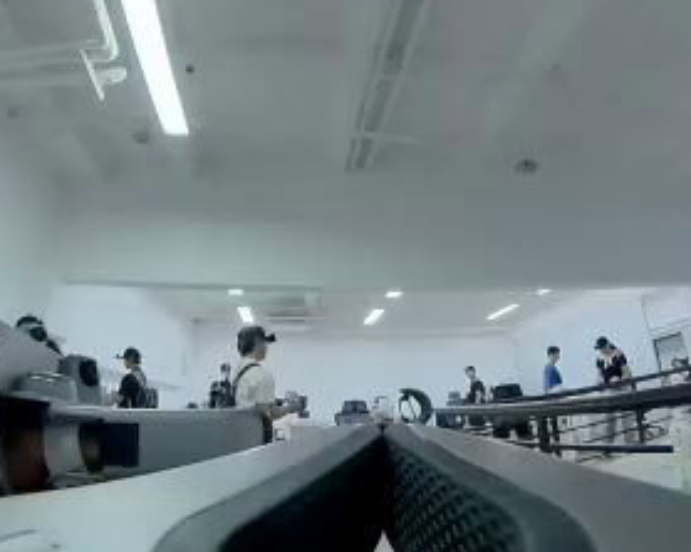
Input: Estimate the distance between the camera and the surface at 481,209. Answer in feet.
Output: 13.1
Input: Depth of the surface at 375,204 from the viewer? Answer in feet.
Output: 12.7
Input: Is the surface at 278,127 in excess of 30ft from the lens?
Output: No
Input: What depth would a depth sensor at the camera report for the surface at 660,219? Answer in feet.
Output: 13.7
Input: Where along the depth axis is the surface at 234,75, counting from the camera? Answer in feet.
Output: 9.0
